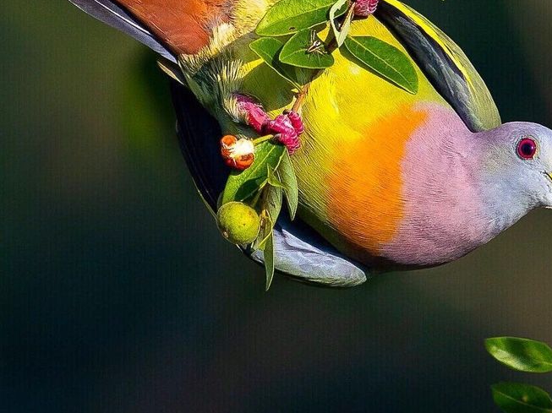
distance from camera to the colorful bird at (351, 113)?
Approx. 61.7 cm
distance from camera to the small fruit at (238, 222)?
Approx. 50.3 cm
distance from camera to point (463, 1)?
Approx. 83.6 cm
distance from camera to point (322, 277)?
Approx. 64.3 cm
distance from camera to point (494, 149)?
Approx. 61.9 cm
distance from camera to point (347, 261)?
Approx. 64.8 cm
